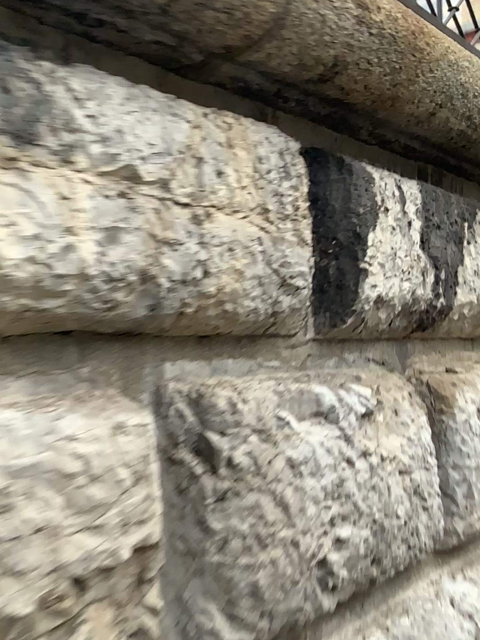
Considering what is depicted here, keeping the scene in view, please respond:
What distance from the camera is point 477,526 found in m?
1.60

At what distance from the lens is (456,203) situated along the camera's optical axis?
1.66m

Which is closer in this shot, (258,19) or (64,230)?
(64,230)

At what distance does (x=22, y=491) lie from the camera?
2.35 feet

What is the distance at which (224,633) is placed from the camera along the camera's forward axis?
975mm

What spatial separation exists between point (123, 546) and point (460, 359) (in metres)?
1.15

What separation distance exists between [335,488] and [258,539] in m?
0.20

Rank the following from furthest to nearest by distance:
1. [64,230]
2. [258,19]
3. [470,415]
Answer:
[470,415], [258,19], [64,230]

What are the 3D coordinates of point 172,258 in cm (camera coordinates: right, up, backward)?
(-9, 8, -93)

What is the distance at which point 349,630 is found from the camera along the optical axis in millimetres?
1231

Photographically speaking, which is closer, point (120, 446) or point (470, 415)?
point (120, 446)

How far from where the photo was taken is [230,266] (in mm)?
1025

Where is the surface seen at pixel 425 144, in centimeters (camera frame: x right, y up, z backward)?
(41, 39, -166)

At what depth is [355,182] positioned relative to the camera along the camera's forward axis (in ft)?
4.32

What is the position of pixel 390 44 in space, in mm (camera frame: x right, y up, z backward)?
(245, 450, -1219)

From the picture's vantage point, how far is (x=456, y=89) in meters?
1.46

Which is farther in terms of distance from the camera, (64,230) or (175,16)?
(175,16)

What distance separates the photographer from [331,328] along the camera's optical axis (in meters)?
1.33

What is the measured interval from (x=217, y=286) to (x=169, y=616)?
43 centimetres

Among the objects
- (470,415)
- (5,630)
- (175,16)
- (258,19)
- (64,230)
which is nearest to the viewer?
(5,630)

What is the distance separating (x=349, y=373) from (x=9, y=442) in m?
0.76

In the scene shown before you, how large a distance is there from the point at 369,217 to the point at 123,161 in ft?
1.96

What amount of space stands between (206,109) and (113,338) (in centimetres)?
34
